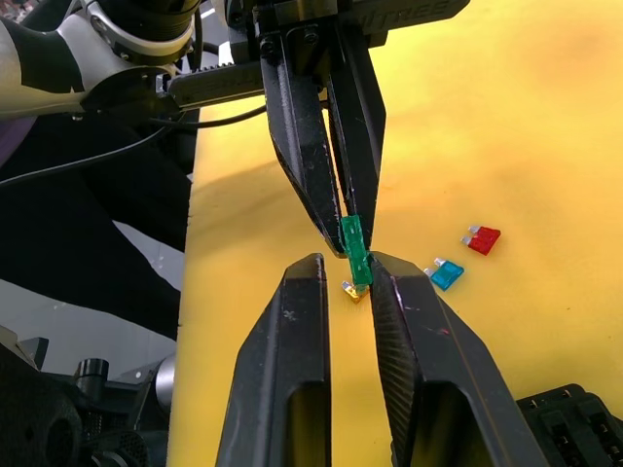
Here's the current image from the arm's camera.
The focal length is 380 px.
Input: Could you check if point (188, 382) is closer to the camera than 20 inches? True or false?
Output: true
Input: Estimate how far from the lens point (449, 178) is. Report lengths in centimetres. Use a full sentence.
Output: The distance from the camera to point (449, 178) is 28.0 centimetres.
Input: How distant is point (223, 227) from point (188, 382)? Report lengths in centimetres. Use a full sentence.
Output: The distance of point (188, 382) from point (223, 227) is about 13.3 centimetres.
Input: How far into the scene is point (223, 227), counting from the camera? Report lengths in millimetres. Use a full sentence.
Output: Point (223, 227) is at a depth of 335 millimetres.
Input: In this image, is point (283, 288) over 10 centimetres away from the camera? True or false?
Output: false
